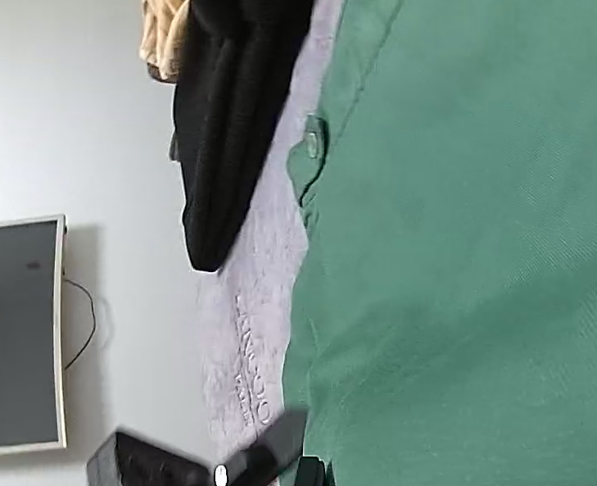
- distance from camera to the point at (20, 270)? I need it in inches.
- around 53.7 inches
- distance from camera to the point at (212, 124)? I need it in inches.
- around 17.5 inches
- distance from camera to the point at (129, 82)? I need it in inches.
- around 74.8 inches
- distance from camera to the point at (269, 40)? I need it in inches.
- around 15.0 inches
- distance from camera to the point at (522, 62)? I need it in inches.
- around 5.4 inches
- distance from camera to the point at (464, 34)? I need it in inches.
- around 6.4 inches
